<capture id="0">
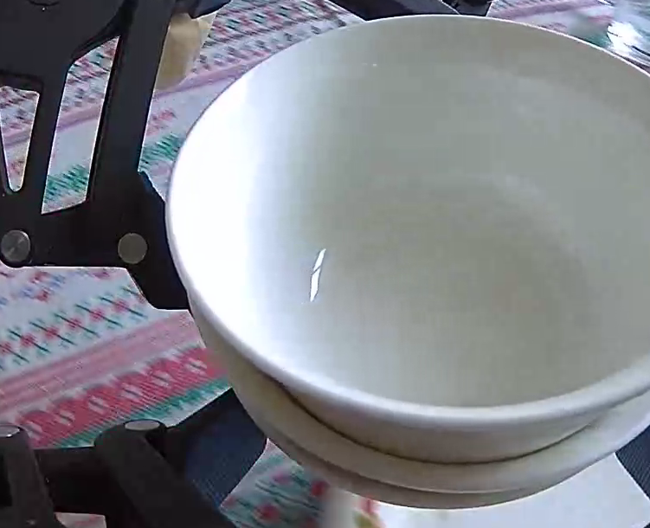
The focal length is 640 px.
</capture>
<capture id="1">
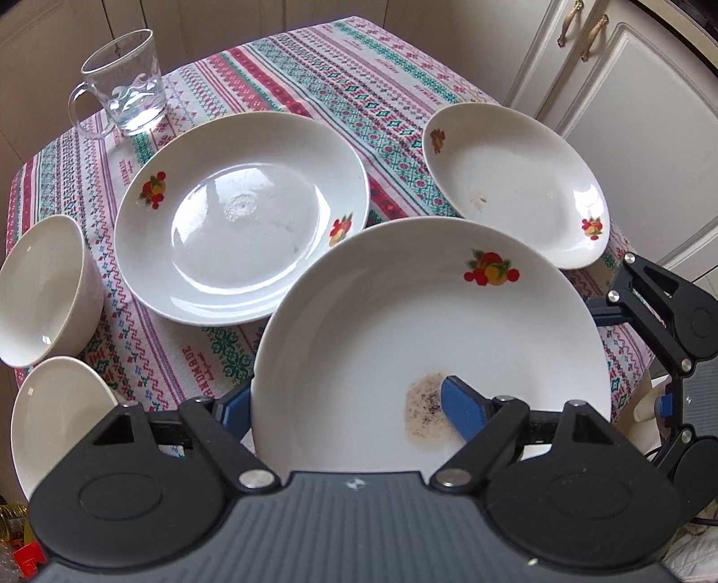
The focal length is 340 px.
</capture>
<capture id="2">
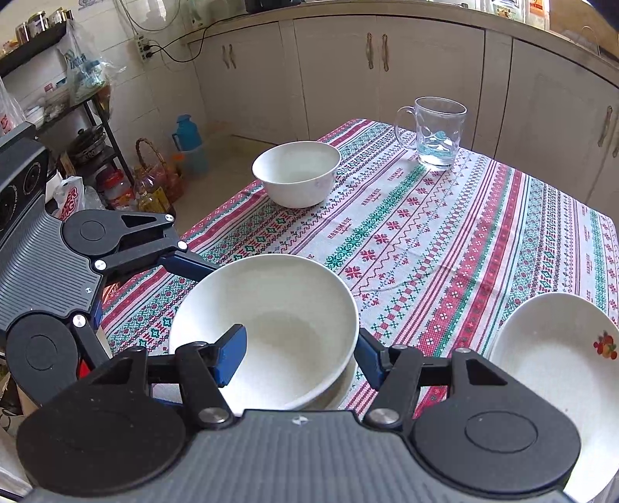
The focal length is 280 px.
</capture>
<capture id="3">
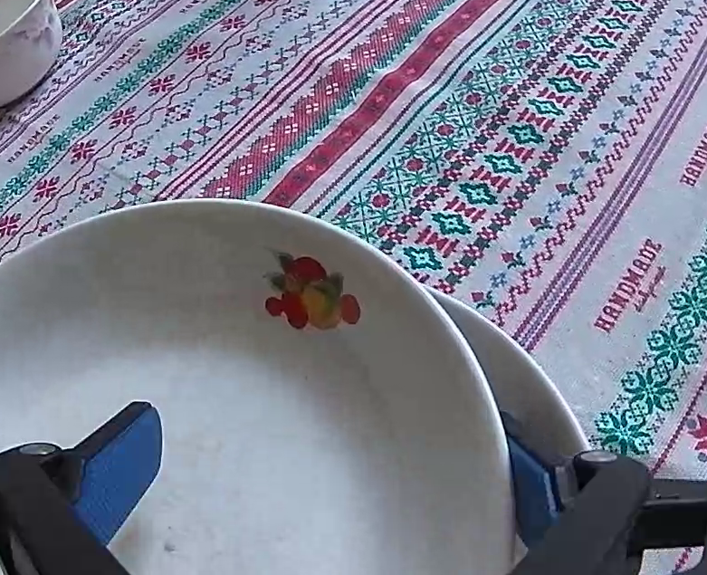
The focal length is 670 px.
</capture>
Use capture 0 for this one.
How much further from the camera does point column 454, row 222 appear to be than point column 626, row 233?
0.9 in
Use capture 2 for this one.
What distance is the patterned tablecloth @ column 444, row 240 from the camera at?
11.5 in
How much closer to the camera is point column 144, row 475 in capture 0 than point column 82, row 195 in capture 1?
5.8 in
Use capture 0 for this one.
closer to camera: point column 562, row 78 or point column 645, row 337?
point column 645, row 337
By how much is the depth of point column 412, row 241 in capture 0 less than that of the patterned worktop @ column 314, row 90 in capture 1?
6.0 in
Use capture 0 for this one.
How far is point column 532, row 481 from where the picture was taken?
3.5 in
